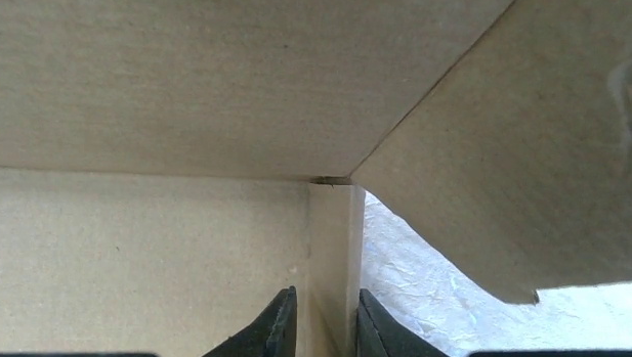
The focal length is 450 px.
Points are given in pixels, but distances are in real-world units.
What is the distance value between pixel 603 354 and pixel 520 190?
0.215 feet

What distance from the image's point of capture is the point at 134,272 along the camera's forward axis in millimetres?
162

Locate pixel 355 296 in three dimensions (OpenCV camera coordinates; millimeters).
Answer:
(12, 35, 130)

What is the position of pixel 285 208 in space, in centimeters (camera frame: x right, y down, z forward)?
(-1.2, 1.2, 17.1)

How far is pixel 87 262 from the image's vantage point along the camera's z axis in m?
0.160

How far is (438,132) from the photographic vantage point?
0.331 ft

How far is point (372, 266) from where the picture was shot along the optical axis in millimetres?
176

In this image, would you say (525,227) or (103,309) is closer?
(525,227)

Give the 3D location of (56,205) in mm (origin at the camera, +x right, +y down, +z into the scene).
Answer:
(-92, 10, 159)

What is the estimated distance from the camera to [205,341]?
166mm

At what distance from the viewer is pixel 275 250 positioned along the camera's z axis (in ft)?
0.558

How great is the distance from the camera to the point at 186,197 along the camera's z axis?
16.7 centimetres

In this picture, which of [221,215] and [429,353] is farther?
[221,215]

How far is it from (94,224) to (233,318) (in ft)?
0.199

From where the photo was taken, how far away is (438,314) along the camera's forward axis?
179 millimetres

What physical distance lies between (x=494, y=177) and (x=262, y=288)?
0.103 m

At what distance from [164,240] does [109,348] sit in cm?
4.4

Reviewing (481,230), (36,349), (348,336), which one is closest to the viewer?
(481,230)

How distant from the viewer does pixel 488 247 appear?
0.109m

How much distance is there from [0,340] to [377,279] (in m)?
0.138

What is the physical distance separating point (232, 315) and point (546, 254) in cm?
11.5

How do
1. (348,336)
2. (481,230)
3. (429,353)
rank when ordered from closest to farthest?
(429,353) → (481,230) → (348,336)
